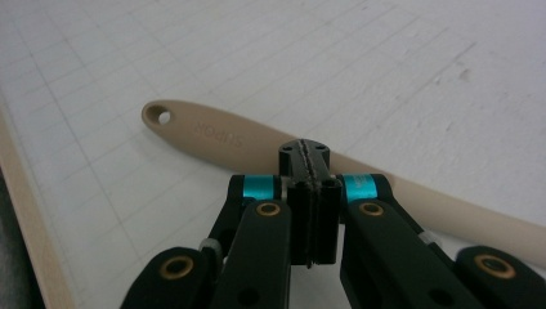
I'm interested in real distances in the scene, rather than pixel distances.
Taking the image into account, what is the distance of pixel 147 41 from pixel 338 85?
13.3cm

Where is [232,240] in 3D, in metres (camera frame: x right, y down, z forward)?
(-0.011, 0.023, 0.074)

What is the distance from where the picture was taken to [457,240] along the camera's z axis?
0.313 feet

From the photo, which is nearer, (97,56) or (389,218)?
(389,218)

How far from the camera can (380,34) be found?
0.590 feet

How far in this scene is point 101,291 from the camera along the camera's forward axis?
10.6cm

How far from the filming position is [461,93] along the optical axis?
14.8 cm

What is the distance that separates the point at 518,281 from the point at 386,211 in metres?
0.026

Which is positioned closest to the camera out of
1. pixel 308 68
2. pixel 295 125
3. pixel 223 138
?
pixel 223 138

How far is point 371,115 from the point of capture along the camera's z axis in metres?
0.143

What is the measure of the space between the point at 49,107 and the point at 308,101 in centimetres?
15.0

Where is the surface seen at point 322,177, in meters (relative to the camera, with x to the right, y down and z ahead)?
(0.014, 0.007, 0.080)

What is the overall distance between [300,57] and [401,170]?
0.298 ft

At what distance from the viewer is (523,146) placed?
0.128 m

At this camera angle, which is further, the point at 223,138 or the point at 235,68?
the point at 235,68

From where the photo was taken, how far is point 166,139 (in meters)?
0.140

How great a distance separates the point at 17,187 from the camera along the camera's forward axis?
0.134 m

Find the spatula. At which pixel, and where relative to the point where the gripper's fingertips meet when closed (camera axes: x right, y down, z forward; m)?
(213, 137), offset (-0.034, -0.014, 0.006)
